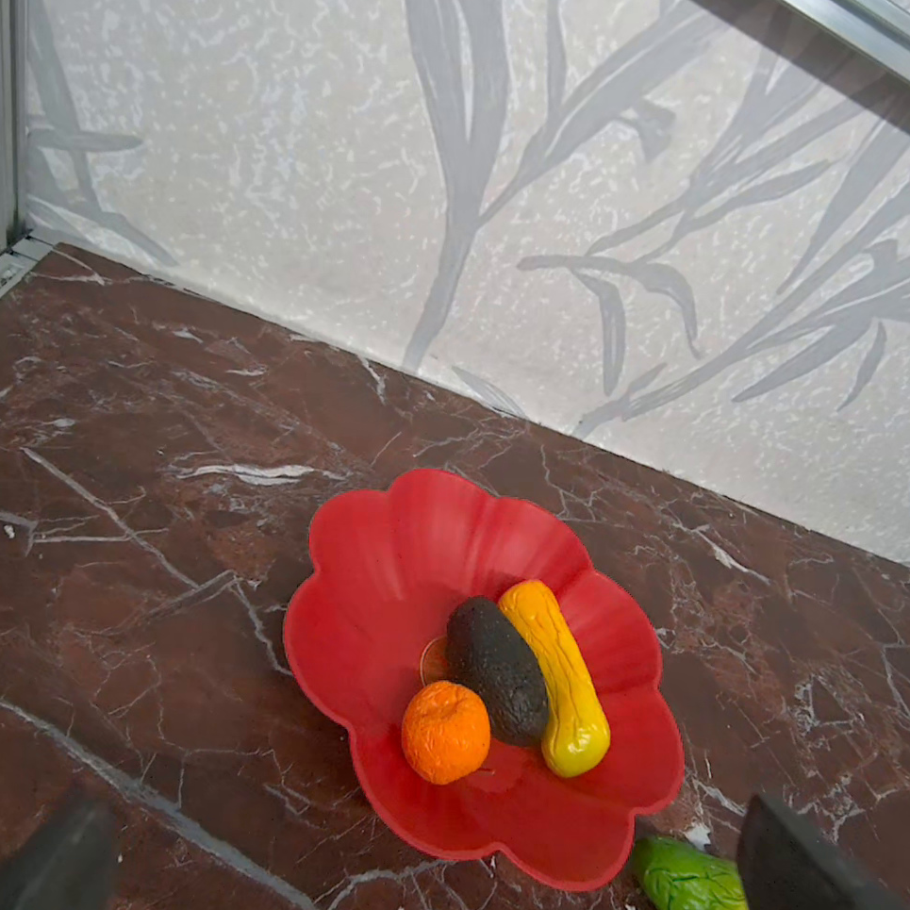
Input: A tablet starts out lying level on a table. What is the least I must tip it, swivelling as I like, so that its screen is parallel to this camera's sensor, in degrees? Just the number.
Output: 54
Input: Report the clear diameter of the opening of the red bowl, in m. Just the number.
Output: 0.233
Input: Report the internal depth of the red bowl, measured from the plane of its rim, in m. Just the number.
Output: 0.048
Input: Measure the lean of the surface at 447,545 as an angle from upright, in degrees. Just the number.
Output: 48
